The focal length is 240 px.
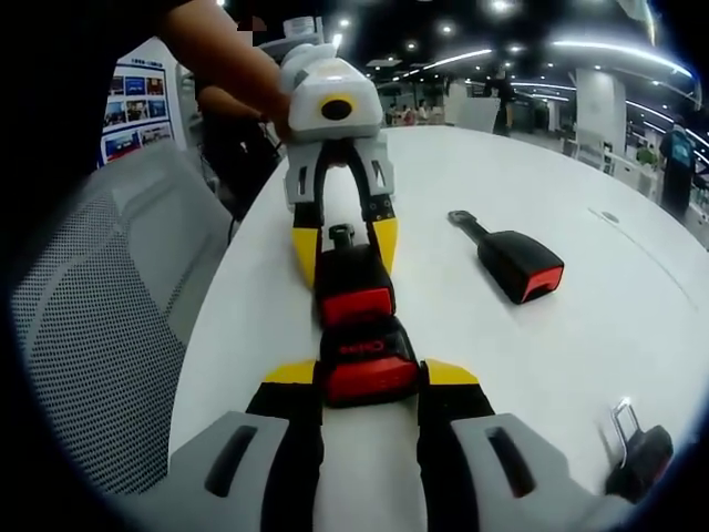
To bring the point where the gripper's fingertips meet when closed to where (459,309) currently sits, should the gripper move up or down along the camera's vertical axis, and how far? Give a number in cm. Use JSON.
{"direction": "up", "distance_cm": 2.9}

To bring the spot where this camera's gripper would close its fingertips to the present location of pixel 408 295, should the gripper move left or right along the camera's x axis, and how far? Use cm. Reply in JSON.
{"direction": "right", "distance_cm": 3.2}

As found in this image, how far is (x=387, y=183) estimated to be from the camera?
19.0 centimetres

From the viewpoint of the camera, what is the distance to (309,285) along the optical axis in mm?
205

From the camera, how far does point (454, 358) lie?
129mm

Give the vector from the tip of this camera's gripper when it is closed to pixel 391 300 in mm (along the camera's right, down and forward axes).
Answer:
(15, -39, 22)

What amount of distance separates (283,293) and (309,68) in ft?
0.633

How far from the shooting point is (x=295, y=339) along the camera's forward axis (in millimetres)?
157

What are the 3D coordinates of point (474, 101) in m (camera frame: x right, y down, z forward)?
(0.846, -1.218, 1.290)

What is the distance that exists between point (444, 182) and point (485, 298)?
301mm

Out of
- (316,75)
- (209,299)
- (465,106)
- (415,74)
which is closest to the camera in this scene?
(316,75)

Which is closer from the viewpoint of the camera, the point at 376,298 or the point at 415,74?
the point at 376,298

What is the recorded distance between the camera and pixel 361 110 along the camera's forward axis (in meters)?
0.148

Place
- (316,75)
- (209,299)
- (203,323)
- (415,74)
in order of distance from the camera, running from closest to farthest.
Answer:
(316,75) → (203,323) → (209,299) → (415,74)

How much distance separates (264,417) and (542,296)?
0.665 feet

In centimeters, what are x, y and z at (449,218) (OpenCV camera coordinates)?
(11.0, -5.7, 27.6)

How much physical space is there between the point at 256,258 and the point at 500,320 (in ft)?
0.829

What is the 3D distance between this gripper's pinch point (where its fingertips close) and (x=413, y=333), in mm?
43

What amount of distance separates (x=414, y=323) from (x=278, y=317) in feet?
0.342

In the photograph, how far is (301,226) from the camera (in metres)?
0.186

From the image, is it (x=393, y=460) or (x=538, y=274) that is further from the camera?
(x=538, y=274)

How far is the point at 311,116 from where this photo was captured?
0.147 metres

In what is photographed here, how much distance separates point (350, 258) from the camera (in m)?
0.179

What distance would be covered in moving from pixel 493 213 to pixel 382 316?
0.784 feet

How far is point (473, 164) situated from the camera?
503 mm

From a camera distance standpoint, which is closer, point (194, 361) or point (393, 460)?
point (393, 460)

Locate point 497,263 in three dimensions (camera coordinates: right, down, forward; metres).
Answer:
(0.111, -0.001, 0.169)
